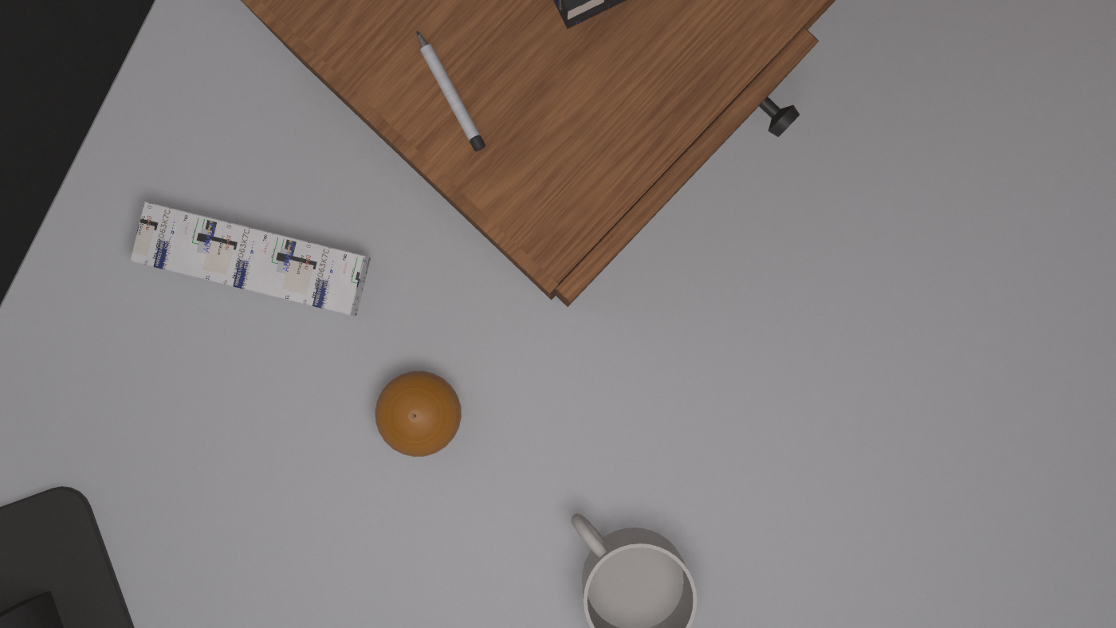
What distance is there between the box located at column 250, row 259 and the mug located at column 634, row 579? I need it in m. Answer in a sentence.
=> The mug located at column 634, row 579 lies at a distance from the box located at column 250, row 259 of about 0.43 metres.
What distance is there between the pen located at column 450, row 94 and point column 493, row 433? I need it in m. Answer in a sentence.
=> Point column 493, row 433 lies at a distance from the pen located at column 450, row 94 of about 0.38 metres.
What distance is there between point column 716, row 157 and point column 186, row 155? I need it in m. Answer in a sentence.
=> Point column 186, row 155 lies at a distance from point column 716, row 157 of about 0.46 metres.
What distance is there between point column 928, row 358 and point column 68, row 594? I need it in m. Answer in a sentence.
=> Point column 68, row 594 lies at a distance from point column 928, row 358 of about 0.77 metres.
What distance is there between point column 116, row 610 and point column 407, row 234? I need it in m. Answer in a sentence.
=> Point column 407, row 234 lies at a distance from point column 116, row 610 of about 0.41 metres.
Depth of the box located at column 250, row 259 from the viewer? I need it in m. Answer in a sentence.
=> The box located at column 250, row 259 sits 1.25 metres from the camera.
